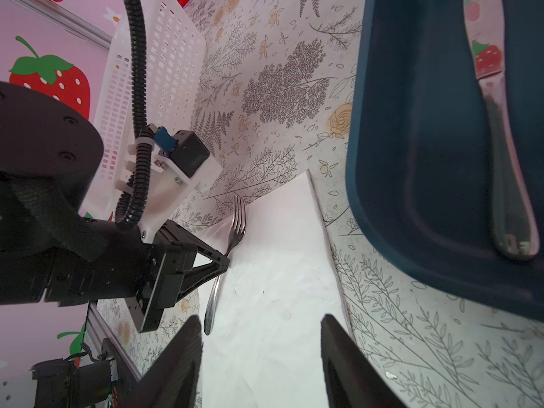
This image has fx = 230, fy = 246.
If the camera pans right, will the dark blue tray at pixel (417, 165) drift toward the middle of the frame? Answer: Yes
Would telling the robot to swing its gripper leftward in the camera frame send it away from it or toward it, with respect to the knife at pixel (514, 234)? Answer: Away from it
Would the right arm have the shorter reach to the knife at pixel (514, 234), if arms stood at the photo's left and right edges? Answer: Yes
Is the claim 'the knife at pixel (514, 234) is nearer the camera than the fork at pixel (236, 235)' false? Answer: No
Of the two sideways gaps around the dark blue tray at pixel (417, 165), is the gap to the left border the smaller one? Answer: No
